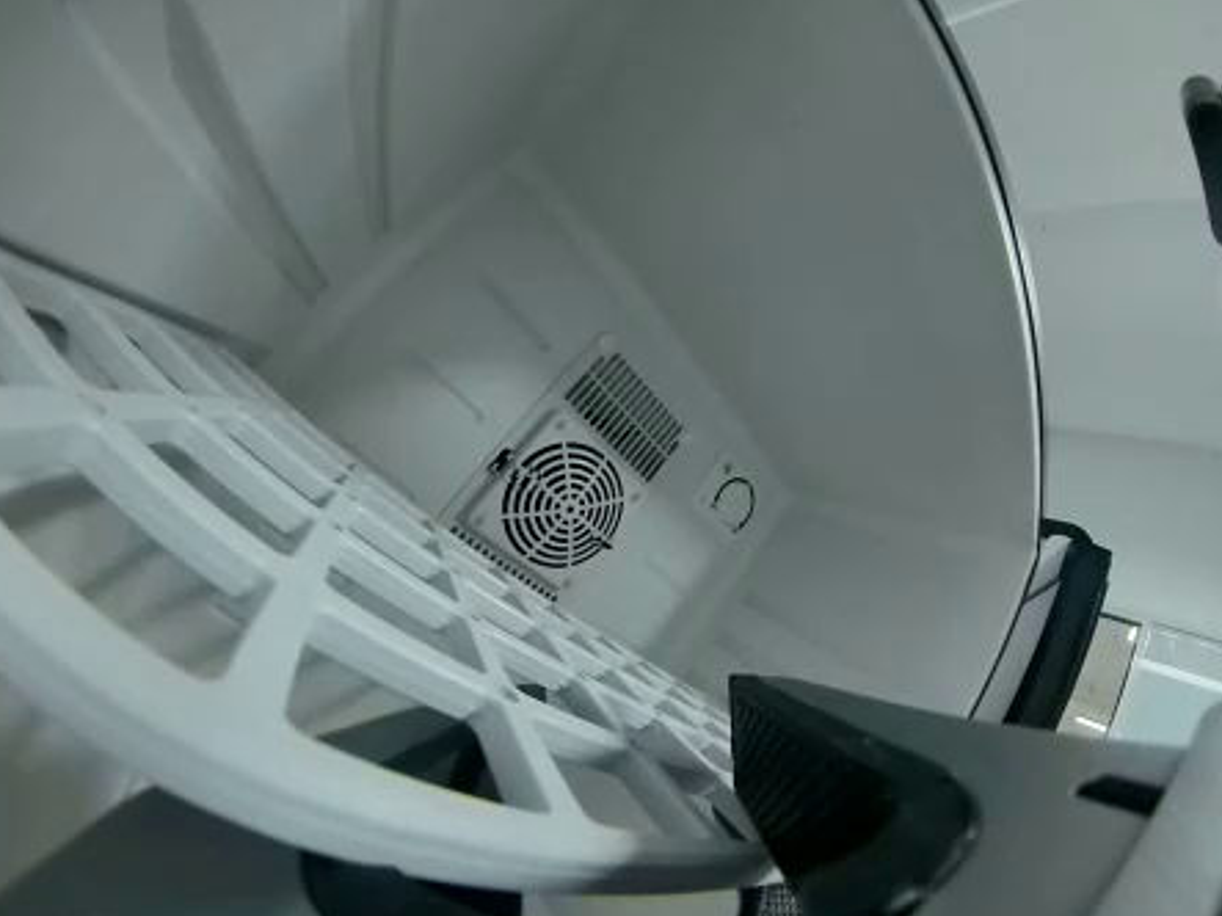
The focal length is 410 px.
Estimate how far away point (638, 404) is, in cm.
27.5
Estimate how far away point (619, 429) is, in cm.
27.1
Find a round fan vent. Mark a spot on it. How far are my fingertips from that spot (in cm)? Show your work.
Where the fingertips would meet: pixel (660, 658), depth: about 11.0 cm
Round fan vent: pixel (561, 509), depth: about 24.8 cm
Forward = object depth - fingertip depth = 24.8 - 11.0 = 13.8 cm
Right of the fingertips: about -5.1 cm
Down from the fingertips: about -2.8 cm
Total distance = sqrt(forward^2 + right^2 + down^2) = sqrt(13.8^2 + (-5.1)^2 + (-2.8)^2) = 15.0 cm
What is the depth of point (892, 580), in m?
0.256
